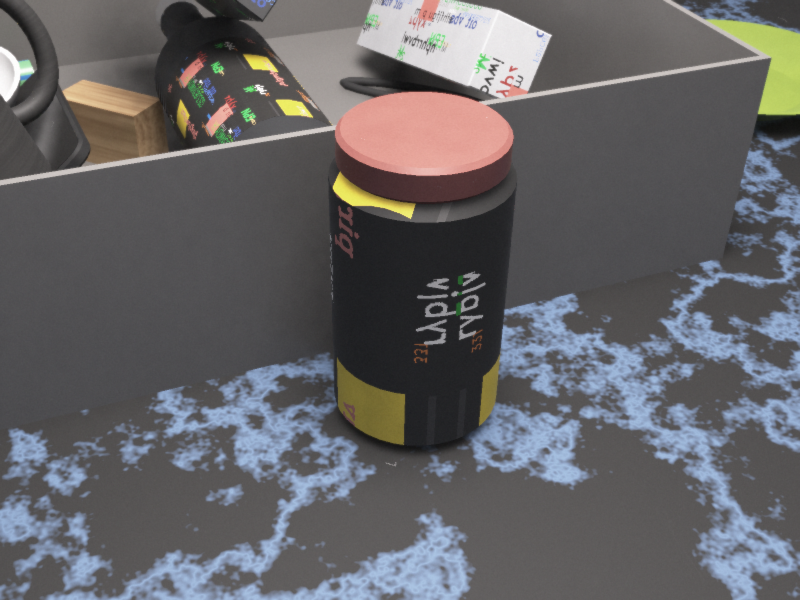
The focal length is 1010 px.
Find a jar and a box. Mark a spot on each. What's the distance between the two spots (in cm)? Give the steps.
Jar: at (419, 263), depth ≈ 38.2 cm
Box: at (457, 43), depth ≈ 62.5 cm
Difference in the image plane ≈ 14.8 cm
Depth difference = 62.5 - 38.2 = 24.3 cm
Distance = sqrt(difference in the image plane^2 + depth difference^2) = sqrt(14.8^2 + 24.3^2) = 28.5 cm
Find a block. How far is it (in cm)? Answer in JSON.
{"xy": [118, 122], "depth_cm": 61.6}
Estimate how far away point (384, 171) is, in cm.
36.6
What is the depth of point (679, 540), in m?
0.406
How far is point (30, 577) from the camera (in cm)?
38.5
